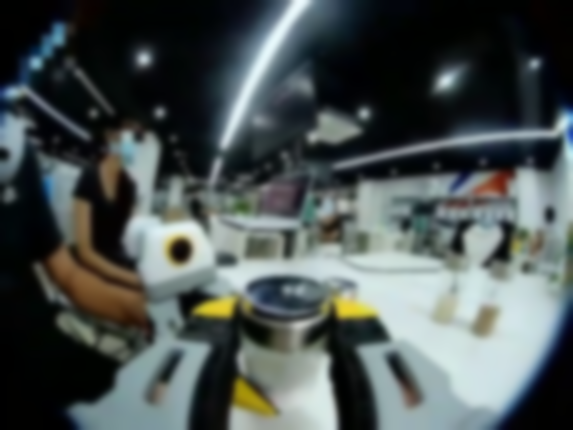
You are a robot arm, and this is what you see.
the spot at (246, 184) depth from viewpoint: 5.96 meters
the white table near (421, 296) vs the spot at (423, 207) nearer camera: the white table near (421, 296)
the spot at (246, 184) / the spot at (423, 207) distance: 4.99 meters
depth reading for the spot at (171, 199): 5.56 meters
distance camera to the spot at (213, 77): 2.21 meters
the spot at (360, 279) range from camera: 0.48 meters
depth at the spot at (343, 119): 2.75 meters
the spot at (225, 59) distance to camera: 1.84 meters
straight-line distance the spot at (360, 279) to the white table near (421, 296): 0.19 meters
